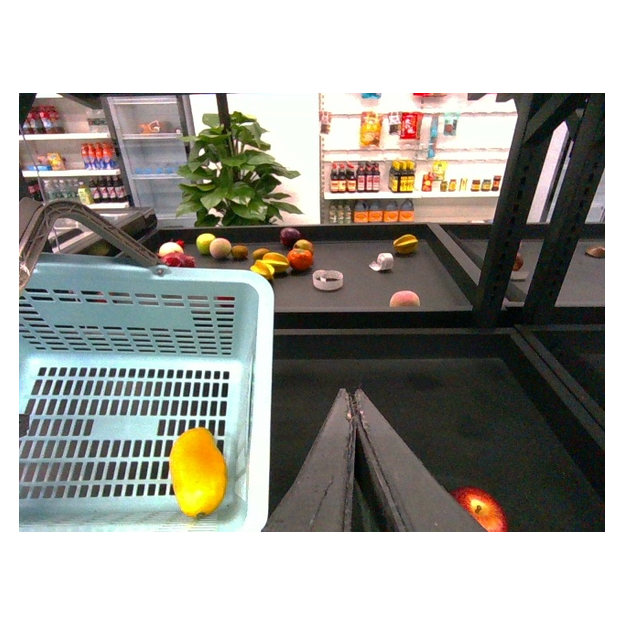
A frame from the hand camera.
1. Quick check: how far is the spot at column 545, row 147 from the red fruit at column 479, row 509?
approx. 59.8 cm
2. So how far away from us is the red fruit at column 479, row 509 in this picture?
approx. 46.4 cm
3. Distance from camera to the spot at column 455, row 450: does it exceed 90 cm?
no
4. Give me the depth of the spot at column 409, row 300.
approx. 96.2 cm
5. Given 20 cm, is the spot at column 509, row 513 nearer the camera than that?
no
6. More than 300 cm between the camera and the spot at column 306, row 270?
no
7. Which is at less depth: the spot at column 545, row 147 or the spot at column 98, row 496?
the spot at column 98, row 496
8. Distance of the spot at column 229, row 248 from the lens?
approx. 132.4 cm
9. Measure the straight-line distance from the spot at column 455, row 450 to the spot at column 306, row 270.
approx. 76.9 cm
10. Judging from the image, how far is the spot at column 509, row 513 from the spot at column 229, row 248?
approx. 112.8 cm
